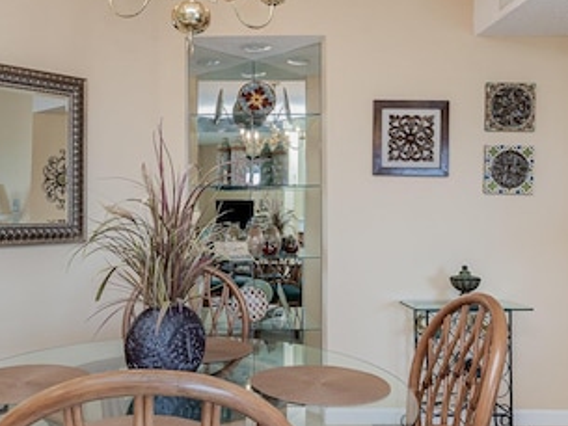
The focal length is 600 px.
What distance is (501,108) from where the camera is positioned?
3505 millimetres

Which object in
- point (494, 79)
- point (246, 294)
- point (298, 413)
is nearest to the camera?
point (298, 413)

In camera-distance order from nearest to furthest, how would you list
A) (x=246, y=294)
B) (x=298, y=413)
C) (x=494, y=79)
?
(x=298, y=413)
(x=246, y=294)
(x=494, y=79)

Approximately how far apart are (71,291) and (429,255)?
1.98 meters

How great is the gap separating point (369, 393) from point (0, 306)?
180 cm

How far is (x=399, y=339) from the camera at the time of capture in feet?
11.4

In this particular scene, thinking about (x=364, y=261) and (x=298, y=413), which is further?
(x=364, y=261)

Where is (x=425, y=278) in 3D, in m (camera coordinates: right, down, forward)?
(0.79, 0.37, 3.49)

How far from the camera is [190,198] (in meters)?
1.64

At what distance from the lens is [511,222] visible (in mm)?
3531

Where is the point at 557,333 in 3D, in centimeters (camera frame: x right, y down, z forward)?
(153, 68, 355)

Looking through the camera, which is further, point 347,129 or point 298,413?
point 347,129

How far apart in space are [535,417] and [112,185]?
2.69 metres

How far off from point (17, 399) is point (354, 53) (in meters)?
2.64

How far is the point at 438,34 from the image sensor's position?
3486 millimetres

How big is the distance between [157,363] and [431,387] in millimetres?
848

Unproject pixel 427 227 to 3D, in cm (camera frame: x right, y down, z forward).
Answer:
(80, 8, 349)

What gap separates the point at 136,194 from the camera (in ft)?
10.6

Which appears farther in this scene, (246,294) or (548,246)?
(548,246)

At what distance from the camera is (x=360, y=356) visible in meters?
3.40

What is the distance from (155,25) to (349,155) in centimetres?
133

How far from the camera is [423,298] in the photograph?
11.4ft

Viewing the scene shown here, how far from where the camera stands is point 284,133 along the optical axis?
3.68m
